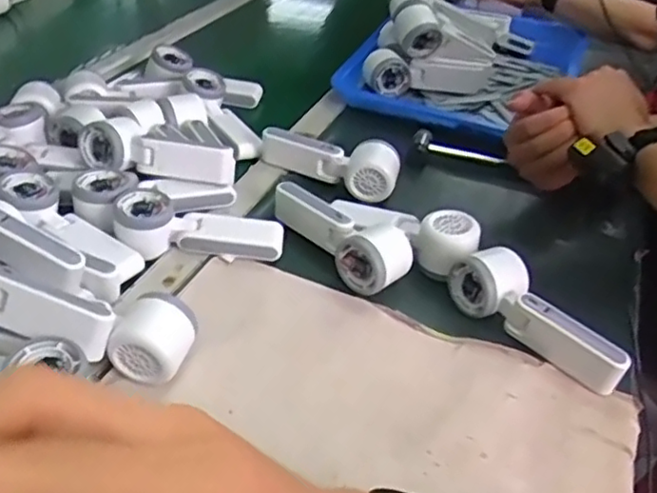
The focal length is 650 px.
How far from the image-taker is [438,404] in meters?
0.539

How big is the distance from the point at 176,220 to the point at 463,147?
15.70 inches

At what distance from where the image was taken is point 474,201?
2.779ft

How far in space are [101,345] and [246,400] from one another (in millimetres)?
123

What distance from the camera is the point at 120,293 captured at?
58.9 centimetres

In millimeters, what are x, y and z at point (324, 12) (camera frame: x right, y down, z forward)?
(-16, -926, 2572)

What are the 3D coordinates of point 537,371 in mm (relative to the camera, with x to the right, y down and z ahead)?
(182, 109, 576)

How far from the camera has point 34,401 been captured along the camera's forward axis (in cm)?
15.4

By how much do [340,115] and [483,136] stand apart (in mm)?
198

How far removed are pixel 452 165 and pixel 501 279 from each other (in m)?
0.262

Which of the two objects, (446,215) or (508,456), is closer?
(508,456)

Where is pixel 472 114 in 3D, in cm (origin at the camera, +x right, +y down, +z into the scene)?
(20.0, -18.4, 91.6)

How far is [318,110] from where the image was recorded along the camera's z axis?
0.945 metres

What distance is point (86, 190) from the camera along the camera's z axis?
0.632 metres

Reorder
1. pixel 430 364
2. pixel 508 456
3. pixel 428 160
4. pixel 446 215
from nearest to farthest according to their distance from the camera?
1. pixel 508 456
2. pixel 430 364
3. pixel 446 215
4. pixel 428 160

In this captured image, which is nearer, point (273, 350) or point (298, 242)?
point (273, 350)

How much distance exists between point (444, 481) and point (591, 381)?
170 millimetres

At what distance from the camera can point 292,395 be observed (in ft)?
1.721

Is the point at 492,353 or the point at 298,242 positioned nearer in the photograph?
the point at 492,353

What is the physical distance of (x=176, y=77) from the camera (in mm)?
849

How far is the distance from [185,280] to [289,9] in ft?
7.392

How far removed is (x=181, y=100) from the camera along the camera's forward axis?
81.4cm

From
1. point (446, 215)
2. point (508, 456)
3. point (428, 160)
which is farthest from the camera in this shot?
point (428, 160)
